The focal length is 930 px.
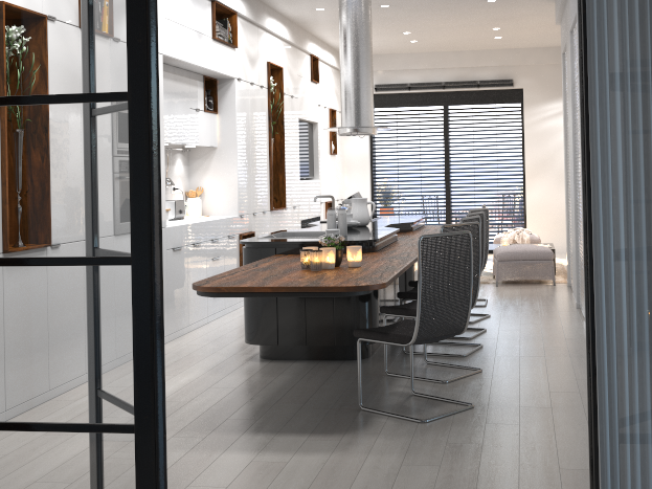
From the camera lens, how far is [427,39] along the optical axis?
13557 mm

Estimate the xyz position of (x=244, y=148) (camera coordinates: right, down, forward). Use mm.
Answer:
(-873, -1032, 9948)

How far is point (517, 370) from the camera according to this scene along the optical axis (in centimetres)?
633

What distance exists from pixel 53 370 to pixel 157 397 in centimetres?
36

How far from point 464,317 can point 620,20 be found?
10.4 ft

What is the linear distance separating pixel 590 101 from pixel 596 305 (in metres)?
0.54

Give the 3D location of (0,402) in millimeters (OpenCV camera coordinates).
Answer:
(-1035, 499, 3078)

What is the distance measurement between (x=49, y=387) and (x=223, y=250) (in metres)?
6.24

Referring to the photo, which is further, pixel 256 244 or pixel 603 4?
pixel 256 244

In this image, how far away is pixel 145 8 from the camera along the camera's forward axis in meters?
2.87

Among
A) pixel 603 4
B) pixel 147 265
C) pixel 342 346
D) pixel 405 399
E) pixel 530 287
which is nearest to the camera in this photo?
pixel 603 4

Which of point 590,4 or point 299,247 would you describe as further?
point 299,247

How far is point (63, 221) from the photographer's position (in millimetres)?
2988

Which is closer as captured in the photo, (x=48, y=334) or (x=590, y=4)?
(x=590, y=4)

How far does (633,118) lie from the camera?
93.3 inches

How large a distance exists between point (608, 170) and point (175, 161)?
7455mm

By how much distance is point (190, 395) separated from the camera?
5.95 meters

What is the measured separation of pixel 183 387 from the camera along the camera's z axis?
6.16 m

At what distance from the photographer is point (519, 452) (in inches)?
178

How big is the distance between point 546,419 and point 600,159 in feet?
9.81

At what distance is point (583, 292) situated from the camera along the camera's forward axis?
27.5 feet

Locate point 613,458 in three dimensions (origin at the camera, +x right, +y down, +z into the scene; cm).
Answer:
(75, 56, 244)

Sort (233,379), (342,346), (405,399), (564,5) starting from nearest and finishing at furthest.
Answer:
1. (405,399)
2. (233,379)
3. (342,346)
4. (564,5)
